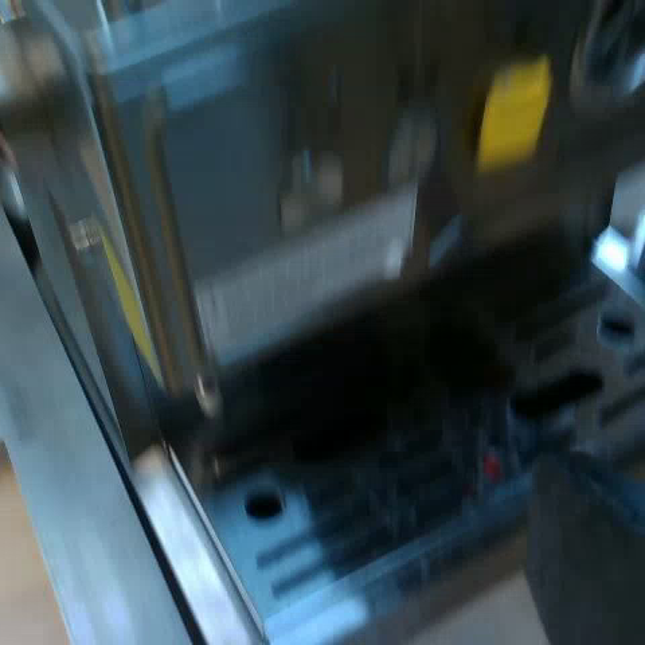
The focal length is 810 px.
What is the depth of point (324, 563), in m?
0.38
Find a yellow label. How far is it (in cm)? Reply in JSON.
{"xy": [515, 110], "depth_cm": 23.3}
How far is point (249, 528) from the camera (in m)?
0.40
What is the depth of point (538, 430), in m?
0.41
